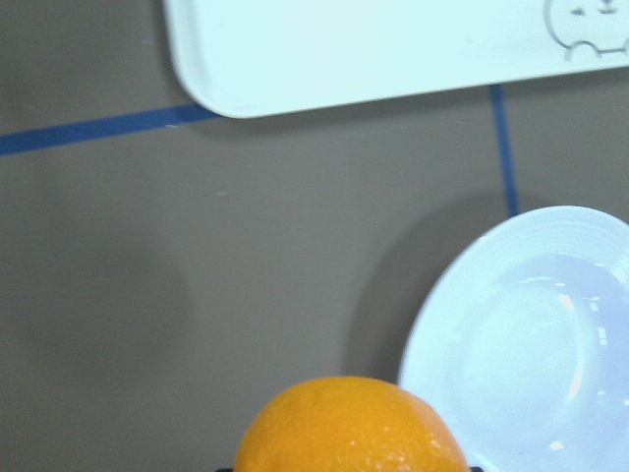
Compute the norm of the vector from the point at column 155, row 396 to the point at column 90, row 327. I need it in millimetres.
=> The distance is about 51 millimeters.
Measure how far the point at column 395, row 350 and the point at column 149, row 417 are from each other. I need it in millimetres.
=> I get 150 millimeters.
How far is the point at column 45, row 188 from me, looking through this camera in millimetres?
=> Roughly 230 millimeters.
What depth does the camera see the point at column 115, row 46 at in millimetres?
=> The camera is 237 millimeters from the point at column 115, row 46.
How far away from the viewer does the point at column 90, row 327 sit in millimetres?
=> Estimated at 238 millimeters.
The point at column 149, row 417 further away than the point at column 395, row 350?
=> no
